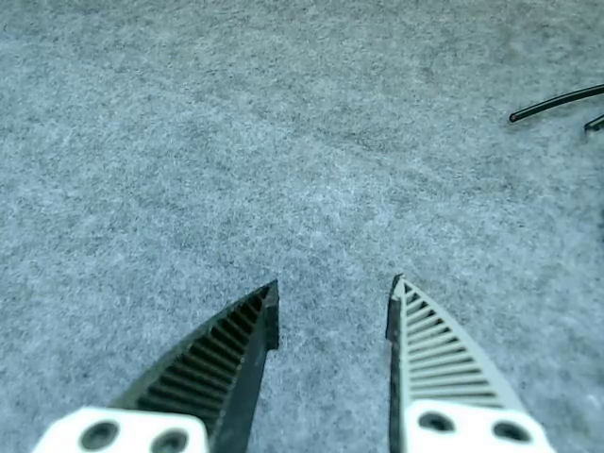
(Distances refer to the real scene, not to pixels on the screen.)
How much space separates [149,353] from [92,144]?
0.120m

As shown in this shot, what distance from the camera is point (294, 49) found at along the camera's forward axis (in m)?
0.237

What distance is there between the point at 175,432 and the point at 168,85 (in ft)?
0.686

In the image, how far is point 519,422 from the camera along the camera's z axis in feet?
0.248

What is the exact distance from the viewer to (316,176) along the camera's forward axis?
19.6cm

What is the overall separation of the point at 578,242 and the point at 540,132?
0.177 feet

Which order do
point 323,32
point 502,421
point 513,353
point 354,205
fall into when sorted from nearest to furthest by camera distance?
point 502,421, point 513,353, point 354,205, point 323,32

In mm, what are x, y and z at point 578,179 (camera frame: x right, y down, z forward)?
(114, -20, 177)

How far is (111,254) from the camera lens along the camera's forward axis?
0.192m

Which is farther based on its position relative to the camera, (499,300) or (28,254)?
(28,254)

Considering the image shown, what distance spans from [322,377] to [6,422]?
12.4cm

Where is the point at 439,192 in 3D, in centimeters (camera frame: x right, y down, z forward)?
(5.9, -1.6, 18.3)

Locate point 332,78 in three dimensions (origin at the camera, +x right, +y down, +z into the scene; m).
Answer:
(0.015, -0.078, 0.222)

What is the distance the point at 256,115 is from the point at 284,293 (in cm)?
9.8

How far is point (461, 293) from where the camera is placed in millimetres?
162

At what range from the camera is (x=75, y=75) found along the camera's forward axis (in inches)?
9.93

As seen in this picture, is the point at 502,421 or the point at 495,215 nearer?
the point at 502,421

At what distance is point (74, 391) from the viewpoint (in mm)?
165

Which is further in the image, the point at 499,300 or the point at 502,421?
the point at 499,300

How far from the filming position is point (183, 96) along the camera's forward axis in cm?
23.2

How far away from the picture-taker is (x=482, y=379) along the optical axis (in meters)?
0.090

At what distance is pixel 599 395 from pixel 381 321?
7.4 centimetres

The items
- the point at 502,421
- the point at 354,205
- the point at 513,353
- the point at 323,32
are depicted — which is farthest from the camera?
the point at 323,32
